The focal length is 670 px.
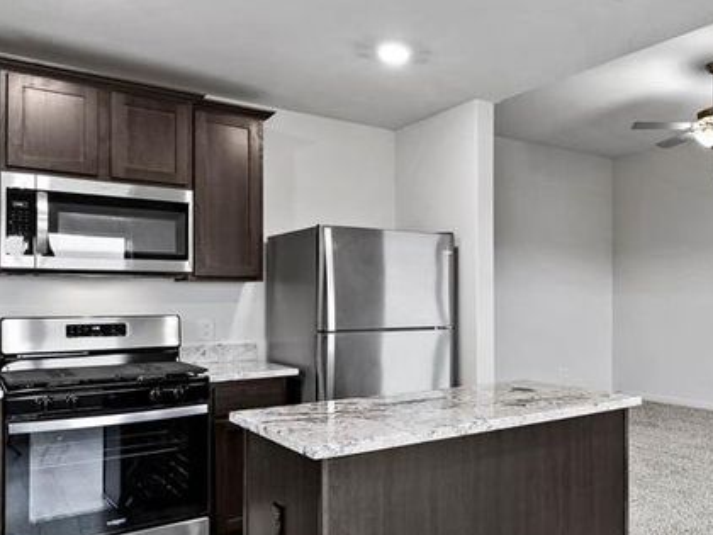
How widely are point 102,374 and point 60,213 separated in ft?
2.69

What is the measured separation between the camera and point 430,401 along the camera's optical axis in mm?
2306

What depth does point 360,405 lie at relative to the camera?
7.47 feet

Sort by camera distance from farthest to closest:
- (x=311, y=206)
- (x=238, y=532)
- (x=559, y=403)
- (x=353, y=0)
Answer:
(x=311, y=206) > (x=238, y=532) > (x=353, y=0) > (x=559, y=403)

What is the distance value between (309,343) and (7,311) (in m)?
1.48

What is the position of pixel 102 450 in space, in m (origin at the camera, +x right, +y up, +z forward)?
(-1.05, -0.81, 3.23)

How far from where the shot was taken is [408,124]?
4.92 metres

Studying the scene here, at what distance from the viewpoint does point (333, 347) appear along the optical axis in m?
3.76

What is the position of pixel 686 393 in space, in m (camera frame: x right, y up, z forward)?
(3.58, -1.36, 6.62)

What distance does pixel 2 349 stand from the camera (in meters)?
3.78

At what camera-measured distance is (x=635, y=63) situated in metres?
4.42

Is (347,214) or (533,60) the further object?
(347,214)

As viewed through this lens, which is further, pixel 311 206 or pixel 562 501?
pixel 311 206

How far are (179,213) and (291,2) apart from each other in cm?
133

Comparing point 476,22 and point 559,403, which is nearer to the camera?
point 559,403

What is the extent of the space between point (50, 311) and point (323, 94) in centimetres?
193

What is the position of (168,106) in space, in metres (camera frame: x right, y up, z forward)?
(-0.92, 0.83, 3.90)

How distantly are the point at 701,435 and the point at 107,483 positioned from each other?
14.8 feet

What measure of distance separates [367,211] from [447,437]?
10.6 ft

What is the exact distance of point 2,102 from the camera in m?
3.55

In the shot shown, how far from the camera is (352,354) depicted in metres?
3.81

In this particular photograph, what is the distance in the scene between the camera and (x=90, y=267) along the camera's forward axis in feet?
12.0

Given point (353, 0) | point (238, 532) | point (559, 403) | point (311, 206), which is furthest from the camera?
point (311, 206)
